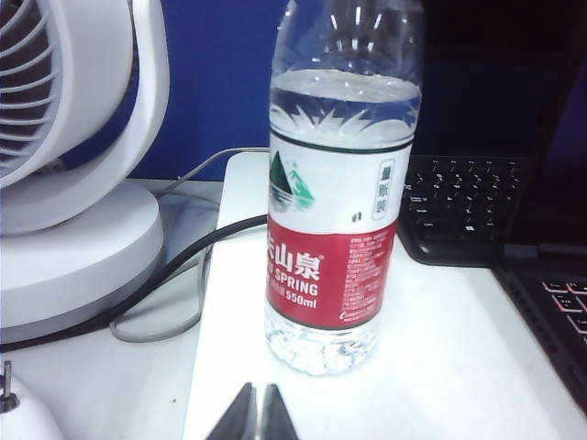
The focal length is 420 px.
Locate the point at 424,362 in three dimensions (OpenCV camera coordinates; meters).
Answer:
(0.070, 0.081, 0.240)

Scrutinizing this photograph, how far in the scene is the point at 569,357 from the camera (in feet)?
0.76

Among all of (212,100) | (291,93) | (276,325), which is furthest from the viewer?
(212,100)

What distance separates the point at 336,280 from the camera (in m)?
0.19

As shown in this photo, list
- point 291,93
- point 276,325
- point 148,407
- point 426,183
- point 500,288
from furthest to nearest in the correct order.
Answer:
point 426,183
point 500,288
point 148,407
point 276,325
point 291,93

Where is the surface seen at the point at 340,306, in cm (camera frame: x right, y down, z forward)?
(1.9, 4.0, 19.6)

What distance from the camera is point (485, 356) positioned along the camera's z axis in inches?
9.71

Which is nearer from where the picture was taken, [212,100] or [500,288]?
[500,288]

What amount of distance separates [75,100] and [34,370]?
180 millimetres

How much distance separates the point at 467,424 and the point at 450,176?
248 millimetres

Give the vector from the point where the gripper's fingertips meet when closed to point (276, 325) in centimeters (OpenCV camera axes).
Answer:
(-0.4, 1.7, 12.2)

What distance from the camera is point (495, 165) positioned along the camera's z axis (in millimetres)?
424

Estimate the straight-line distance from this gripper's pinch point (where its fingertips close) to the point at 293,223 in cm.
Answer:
9.4

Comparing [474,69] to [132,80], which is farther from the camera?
[474,69]

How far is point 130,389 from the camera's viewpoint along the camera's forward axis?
27.0 centimetres

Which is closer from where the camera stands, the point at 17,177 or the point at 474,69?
the point at 17,177

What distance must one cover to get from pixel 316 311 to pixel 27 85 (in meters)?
0.21

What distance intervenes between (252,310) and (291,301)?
7.5 cm

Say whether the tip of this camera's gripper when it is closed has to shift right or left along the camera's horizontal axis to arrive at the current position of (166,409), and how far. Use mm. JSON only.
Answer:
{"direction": "left", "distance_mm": 74}

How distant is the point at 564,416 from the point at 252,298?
7.32 inches

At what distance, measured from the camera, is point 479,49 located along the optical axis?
37.0cm

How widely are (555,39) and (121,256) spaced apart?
1.351 ft

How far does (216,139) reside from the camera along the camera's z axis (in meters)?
0.52

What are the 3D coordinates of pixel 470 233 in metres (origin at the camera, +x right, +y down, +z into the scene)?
(0.133, 0.010, 0.330)

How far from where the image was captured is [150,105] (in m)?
0.32

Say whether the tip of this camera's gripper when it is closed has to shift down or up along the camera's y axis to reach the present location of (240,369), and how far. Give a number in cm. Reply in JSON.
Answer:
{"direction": "down", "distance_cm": 4.3}

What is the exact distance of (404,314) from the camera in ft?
0.90
